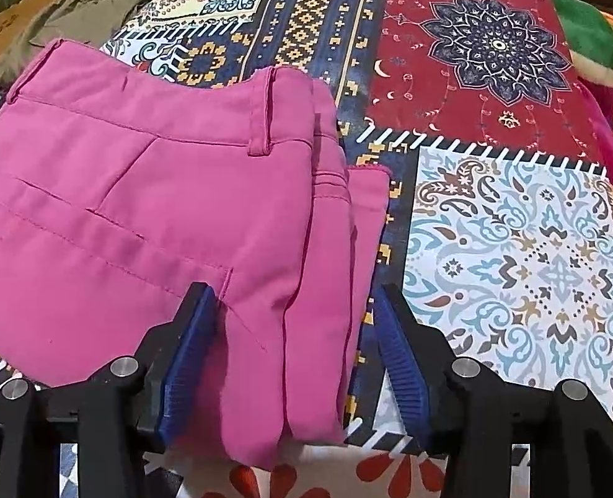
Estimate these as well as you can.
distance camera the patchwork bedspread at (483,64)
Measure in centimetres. The depth of the patchwork bedspread at (483,64) is 22.1 cm.
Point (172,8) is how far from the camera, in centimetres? Point (172,8) sits 27.7 cm from the camera.
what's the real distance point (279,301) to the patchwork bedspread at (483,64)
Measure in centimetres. distance from point (279,301) to the patchwork bedspread at (483,64) is roughly 21.6 cm
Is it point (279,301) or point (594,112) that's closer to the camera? Weighing point (279,301) against point (594,112) for camera distance, the nearer is point (279,301).
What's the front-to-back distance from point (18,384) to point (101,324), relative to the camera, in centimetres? With point (18,384) set to zero depth, point (101,324) sits at 5.4 cm.
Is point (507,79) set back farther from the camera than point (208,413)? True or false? True
